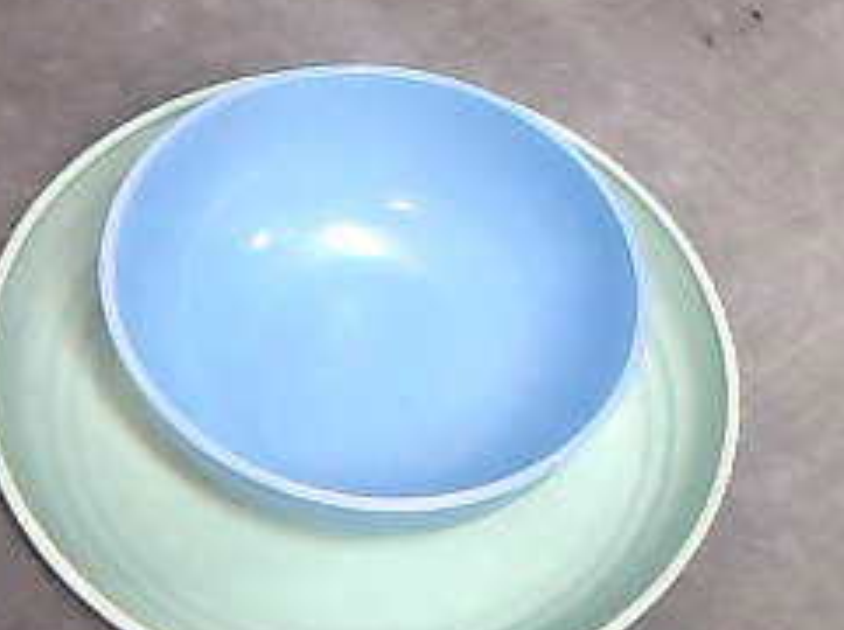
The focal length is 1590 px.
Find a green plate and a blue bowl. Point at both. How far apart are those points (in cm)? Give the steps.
Green plate: pixel (316, 614), depth ≈ 40.1 cm
Blue bowl: pixel (369, 271), depth ≈ 45.6 cm
Offset in the image plane ≈ 9.0 cm
Depth offset = 45.6 - 40.1 = 5.5 cm
Straight-line distance = sqrt(offset in the image plane^2 + depth offset^2) = sqrt(9.0^2 + 5.5^2) = 10.5 cm
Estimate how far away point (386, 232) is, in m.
0.460
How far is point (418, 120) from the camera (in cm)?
45.2
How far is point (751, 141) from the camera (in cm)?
53.3
